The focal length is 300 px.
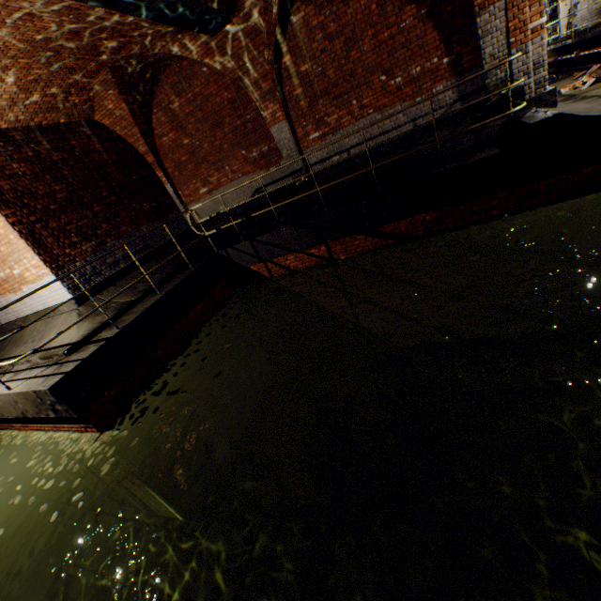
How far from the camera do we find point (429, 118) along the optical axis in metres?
7.29

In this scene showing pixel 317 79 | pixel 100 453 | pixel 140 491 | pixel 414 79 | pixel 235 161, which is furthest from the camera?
pixel 235 161

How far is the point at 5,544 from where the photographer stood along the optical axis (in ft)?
30.7

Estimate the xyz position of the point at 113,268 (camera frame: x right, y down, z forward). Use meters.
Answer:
(-5.13, -0.89, 8.23)

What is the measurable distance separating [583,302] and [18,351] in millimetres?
13109

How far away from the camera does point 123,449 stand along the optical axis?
18.0 ft

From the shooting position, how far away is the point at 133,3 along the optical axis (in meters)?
4.57

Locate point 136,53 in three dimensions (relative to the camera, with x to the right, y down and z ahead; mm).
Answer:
(-3687, -5568, 6762)

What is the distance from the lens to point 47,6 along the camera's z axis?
14.0 feet

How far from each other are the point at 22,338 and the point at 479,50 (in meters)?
13.0

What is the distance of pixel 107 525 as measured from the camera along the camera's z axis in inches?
308

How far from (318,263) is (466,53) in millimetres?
5507

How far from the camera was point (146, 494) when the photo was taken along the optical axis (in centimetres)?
653

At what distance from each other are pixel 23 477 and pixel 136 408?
7.92m

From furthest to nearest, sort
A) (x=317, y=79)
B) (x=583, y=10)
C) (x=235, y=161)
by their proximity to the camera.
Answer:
(x=583, y=10)
(x=235, y=161)
(x=317, y=79)

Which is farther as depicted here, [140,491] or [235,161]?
[235,161]

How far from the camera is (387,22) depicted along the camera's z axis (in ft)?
21.6

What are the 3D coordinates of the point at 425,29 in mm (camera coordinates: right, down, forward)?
(2695, -5825, 6461)

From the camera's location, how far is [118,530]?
756 cm

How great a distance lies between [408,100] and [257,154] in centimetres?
430

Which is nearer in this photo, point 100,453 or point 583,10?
point 100,453

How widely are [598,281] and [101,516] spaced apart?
13.1 metres

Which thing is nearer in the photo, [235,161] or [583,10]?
[235,161]
